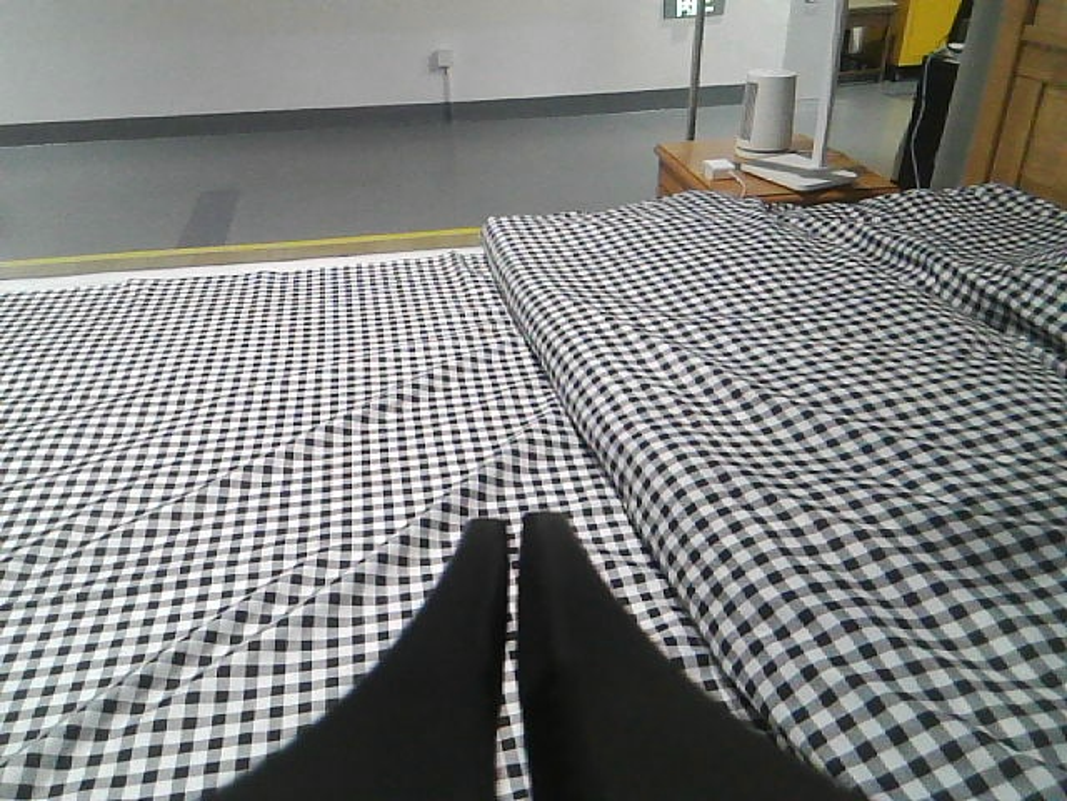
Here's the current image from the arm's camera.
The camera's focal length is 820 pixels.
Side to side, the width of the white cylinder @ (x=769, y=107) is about 0.4ft.
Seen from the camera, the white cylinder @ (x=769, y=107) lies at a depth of 6.4ft.
